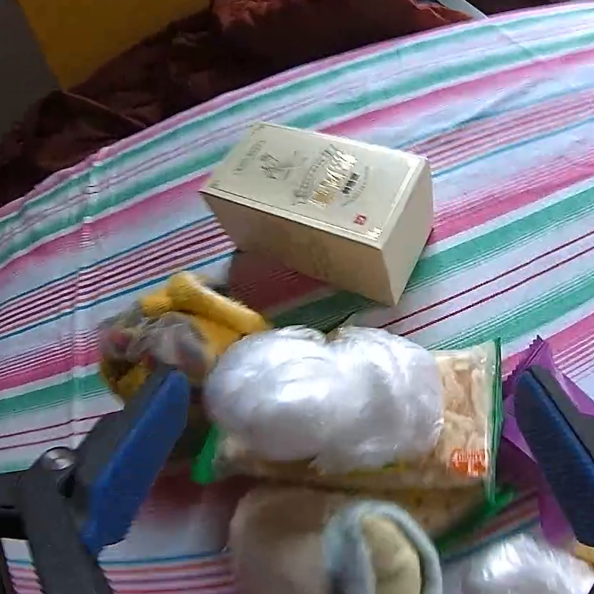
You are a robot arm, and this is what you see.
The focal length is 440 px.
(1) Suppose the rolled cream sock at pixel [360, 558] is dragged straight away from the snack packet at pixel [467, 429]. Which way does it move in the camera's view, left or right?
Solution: left
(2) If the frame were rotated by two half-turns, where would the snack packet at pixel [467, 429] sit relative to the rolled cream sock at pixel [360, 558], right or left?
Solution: right
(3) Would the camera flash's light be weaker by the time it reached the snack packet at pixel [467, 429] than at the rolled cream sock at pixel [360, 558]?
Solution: yes
